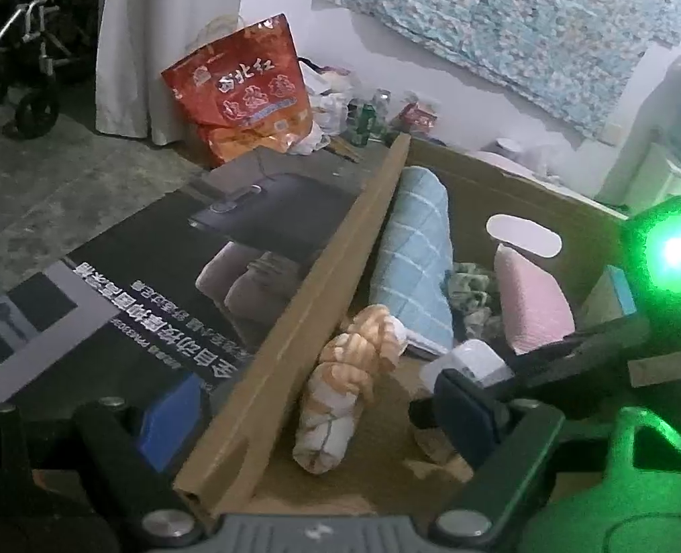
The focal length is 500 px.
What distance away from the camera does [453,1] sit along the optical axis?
1.488 metres

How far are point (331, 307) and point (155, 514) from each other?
247 millimetres

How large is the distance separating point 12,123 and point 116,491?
1751 mm

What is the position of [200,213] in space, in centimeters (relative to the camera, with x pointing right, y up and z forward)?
(-15.7, 7.0, 54.3)

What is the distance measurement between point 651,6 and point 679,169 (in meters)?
0.567

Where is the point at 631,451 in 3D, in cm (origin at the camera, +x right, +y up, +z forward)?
(5.0, -3.0, 7.2)

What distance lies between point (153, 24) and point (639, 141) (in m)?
1.669

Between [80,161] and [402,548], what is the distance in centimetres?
146.9

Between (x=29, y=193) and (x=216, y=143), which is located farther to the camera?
(x=216, y=143)

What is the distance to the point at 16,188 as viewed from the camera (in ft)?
3.687

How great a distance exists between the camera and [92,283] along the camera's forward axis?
43.1cm

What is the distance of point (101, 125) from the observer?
53.44 inches

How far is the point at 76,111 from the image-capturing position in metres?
1.426

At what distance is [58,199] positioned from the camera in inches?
44.56

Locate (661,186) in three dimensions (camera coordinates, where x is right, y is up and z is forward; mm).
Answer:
(1092, 296, 1427)

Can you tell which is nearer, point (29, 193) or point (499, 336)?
point (499, 336)

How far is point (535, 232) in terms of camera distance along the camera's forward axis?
459 mm

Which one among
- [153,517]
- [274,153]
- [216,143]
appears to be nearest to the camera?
[153,517]

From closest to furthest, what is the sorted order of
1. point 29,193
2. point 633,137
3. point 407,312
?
point 407,312 → point 29,193 → point 633,137

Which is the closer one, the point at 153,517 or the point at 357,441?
the point at 153,517

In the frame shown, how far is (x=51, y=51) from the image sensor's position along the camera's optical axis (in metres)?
1.236

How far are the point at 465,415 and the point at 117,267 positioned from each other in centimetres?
42.3

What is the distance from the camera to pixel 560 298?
0.405 metres
